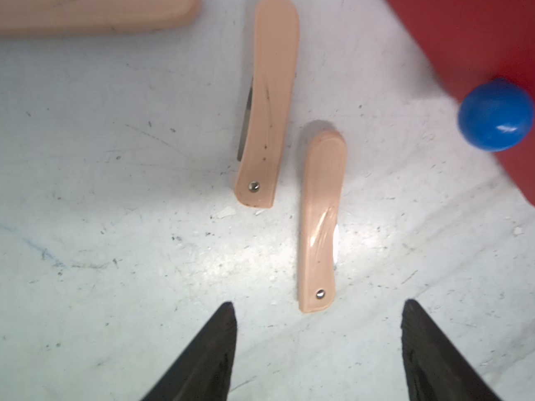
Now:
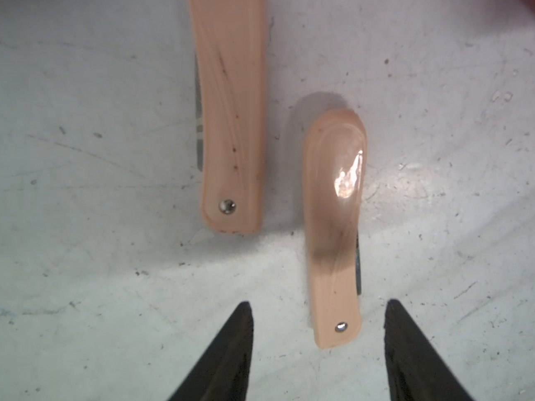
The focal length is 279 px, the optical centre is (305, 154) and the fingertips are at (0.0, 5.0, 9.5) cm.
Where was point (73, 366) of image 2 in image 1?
[97, 322]
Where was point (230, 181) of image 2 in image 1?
[259, 168]
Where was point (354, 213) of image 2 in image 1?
[337, 202]
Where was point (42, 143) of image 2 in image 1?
[133, 131]
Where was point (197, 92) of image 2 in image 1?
[247, 109]
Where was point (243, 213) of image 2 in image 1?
[263, 192]
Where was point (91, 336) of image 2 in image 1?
[121, 293]
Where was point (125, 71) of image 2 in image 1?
[201, 91]
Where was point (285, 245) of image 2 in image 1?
[285, 226]
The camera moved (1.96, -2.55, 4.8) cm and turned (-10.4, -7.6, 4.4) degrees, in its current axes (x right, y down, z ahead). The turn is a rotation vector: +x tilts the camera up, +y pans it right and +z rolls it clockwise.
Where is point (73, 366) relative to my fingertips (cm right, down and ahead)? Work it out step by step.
Same point in image 1: (97, 322)
Lens distortion: small
Without the rotation = (97, 322) rotated by (10.4, 7.6, -4.4) degrees = (173, 261)
Shift in y = 261 − 366 = -105 px
Pixels from centre = 261 − 154 = 107 px
Depth = (focal length × move down − pixels from centre × move ahead) ÷ shift = (279 × (-2.55) − 107 × 4.8) ÷ (-105) = (-711.45 − 513.6) ÷ (-105) = -1225.05 ÷ (-105) = 11.7 cm
Right of the camera ≈ -9.9 cm
Down from the camera ≈ 8.4 cm
From the fingertips = (right, down, depth) − fingertips = (-9.9, 8.4, 11.7) − (0.0, 5.0, 9.5) = (-9.9, 3.4, 2.2) cm
Between the fingers? no
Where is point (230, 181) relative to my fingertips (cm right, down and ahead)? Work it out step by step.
Same point in image 1: (259, 168)
Lens distortion: small
Without the rotation = (259, 168) rotated by (10.4, 7.6, -4.4) degrees = (296, 119)
Shift in x = 296 − 230 = 66 px
Pixels from centre = 296 − 305 = -9 px
Depth = (focal length × move right − pixels from centre × move ahead) ÷ shift = (279 × 1.96 − (-9) × 4.8) ÷ 66 = (546.84 − (-43.2)) ÷ 66 = 590.04 ÷ 66 = 8.9 cm
Right of the camera = (x − centre x) × depth ÷ focal length = (230 − 305) × 8.9 ÷ 279 = -2.4 cm
Down from the camera = (y − centre y) × depth ÷ focal length = (181 − 154) × 8.9 ÷ 279 = 0.9 cm
From the fingertips = (right, down, depth) − fingertips = (-2.4, 0.9, 8.9) − (0.0, 5.0, 9.5) = (-2.4, -4.1, -0.6) cm
Between the fingers? no
